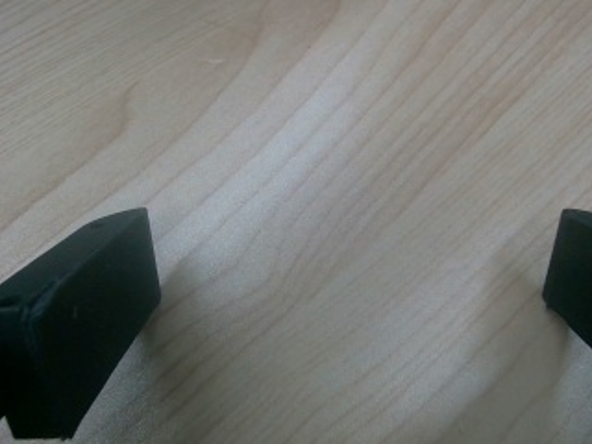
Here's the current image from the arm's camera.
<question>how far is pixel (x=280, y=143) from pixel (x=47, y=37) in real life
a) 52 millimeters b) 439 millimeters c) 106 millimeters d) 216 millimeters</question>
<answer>c</answer>
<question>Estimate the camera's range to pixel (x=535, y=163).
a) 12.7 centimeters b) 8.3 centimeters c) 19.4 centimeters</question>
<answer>a</answer>
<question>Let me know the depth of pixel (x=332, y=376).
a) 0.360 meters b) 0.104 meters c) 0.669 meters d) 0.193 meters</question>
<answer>b</answer>
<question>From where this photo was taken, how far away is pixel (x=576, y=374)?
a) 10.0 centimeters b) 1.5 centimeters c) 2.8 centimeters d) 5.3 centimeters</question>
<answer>a</answer>
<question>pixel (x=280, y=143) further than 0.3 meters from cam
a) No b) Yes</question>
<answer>a</answer>
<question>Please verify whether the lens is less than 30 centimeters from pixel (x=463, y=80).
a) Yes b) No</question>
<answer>a</answer>
